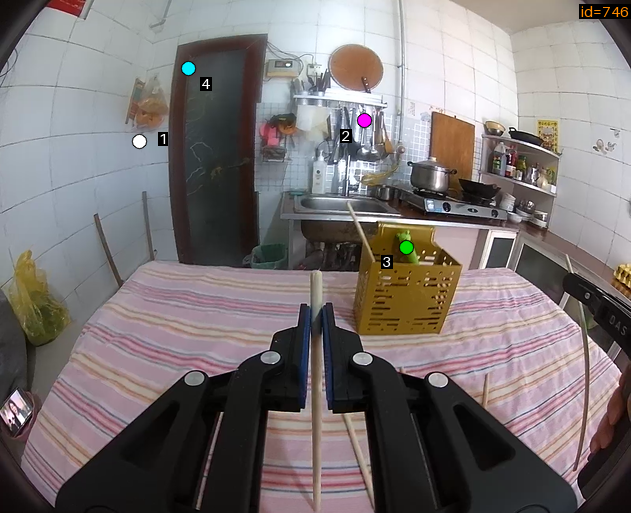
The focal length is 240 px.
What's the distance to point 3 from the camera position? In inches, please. 14.5
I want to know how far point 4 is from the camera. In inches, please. 45.2
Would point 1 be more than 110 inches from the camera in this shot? no
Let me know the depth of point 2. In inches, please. 54.1
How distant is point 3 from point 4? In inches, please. 70.6
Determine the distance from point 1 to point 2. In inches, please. 61.9
